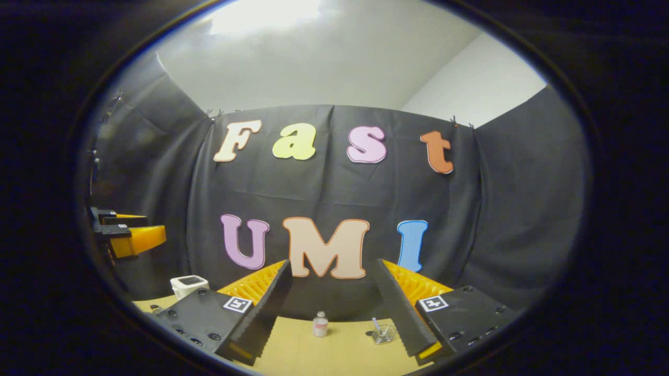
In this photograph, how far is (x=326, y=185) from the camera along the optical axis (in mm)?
558

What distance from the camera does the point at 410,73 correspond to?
1.253 metres

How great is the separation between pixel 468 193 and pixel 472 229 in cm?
17.2

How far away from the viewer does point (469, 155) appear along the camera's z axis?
0.552 m

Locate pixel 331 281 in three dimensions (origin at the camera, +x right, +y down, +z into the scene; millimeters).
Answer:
(-12, 342, 489)

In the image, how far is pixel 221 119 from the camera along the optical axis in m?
0.625

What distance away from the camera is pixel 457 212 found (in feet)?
1.726

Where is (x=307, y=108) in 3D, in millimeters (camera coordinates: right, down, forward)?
(-118, -400, 622)

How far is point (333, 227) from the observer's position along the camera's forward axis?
1.730ft

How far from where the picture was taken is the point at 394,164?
0.566 m

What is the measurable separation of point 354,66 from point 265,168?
4.866 feet

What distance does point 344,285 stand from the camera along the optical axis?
488 mm

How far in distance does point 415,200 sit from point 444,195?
0.459 ft

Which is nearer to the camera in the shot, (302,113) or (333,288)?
(333,288)

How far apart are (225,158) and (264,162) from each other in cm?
19.9

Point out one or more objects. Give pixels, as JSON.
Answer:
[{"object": "small white bottle", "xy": [320, 324]}, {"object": "clear glass cup", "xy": [383, 331]}, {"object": "white toaster", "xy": [189, 285]}]
